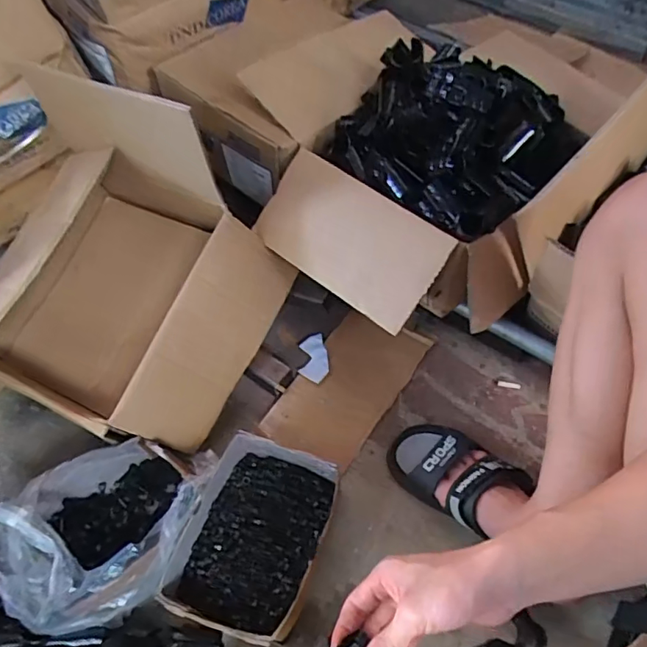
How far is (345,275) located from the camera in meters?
0.662

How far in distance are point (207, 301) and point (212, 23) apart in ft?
1.645

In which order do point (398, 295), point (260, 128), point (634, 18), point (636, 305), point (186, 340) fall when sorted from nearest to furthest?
point (636, 305) → point (398, 295) → point (186, 340) → point (260, 128) → point (634, 18)

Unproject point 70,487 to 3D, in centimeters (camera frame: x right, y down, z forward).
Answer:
(-32.7, 21.5, 68.3)

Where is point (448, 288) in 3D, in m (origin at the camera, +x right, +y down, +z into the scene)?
(0.163, -0.044, 0.678)

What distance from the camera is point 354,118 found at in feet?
2.532

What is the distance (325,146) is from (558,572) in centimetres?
63.5

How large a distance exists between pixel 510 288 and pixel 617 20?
906 millimetres

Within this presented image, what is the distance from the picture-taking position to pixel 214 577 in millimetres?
596

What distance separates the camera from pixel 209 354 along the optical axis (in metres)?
0.726

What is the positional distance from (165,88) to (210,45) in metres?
0.111

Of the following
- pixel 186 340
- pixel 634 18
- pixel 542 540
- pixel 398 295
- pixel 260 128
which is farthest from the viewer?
pixel 634 18

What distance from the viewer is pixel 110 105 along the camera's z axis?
66.4 cm

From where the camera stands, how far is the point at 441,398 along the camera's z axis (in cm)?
76.0

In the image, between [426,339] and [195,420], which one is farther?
[426,339]

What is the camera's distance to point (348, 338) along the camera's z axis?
824 millimetres

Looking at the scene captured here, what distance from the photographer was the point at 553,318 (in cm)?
69.7

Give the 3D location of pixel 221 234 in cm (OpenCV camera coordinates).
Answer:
(-13.0, -11.3, 70.0)

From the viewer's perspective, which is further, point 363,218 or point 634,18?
point 634,18

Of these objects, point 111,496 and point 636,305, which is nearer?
point 636,305

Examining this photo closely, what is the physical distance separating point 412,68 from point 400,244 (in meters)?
0.229

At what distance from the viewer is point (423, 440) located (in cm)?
70.4

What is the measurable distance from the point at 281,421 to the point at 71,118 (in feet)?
1.599
